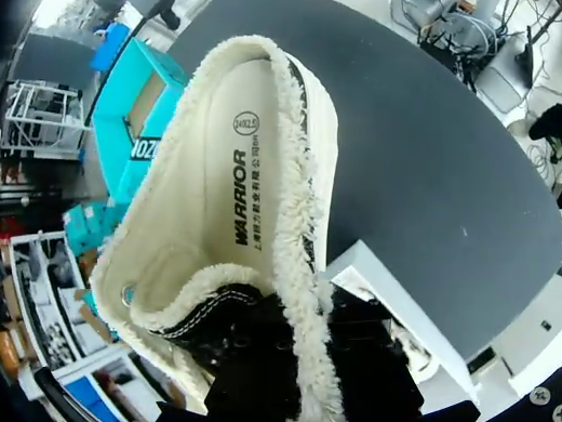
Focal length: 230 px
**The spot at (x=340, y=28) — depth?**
34.5 centimetres.

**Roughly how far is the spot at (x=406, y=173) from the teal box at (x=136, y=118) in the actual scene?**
78.5 centimetres.

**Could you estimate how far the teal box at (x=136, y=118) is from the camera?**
60.5 centimetres.

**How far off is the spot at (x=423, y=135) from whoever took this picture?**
30.9 centimetres.

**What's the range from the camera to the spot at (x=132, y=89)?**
56.3 centimetres.

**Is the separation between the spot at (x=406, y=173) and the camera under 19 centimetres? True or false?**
False.

